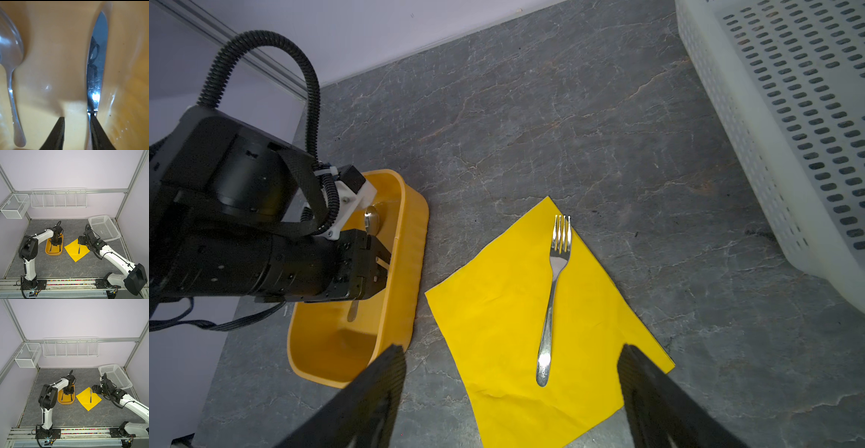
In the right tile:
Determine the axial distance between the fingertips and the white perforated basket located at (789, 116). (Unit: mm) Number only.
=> 185
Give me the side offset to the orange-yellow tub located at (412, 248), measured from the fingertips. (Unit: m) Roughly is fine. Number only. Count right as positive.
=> -0.12
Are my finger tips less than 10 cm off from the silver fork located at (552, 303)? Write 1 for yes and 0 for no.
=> 0
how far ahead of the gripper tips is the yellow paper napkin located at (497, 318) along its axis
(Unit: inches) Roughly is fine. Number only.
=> 6
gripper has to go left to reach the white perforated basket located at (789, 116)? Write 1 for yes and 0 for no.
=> 0
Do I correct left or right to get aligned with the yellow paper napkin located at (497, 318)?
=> left
